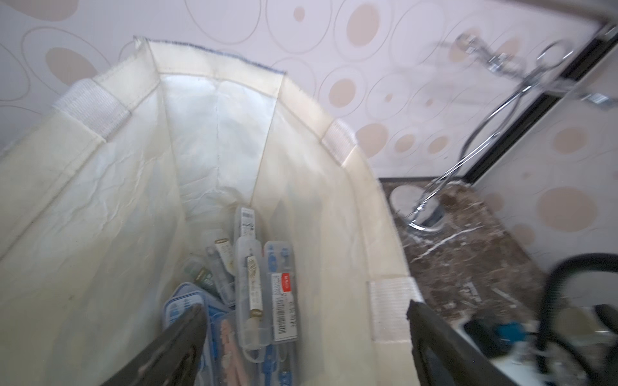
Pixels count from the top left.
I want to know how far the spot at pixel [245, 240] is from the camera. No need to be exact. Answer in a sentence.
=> Its depth is about 339 millimeters.
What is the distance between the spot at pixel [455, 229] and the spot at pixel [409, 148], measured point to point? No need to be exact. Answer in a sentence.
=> I'd say 232 millimeters.
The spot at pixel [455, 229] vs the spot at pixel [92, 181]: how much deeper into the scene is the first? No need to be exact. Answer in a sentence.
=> The spot at pixel [455, 229] is farther by 394 millimeters.
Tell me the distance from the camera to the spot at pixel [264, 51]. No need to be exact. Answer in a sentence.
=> It's about 365 millimeters away.
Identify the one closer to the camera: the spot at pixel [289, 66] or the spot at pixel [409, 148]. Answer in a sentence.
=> The spot at pixel [289, 66] is in front.
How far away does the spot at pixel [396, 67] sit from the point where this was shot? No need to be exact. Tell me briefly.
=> 433 millimeters or so.
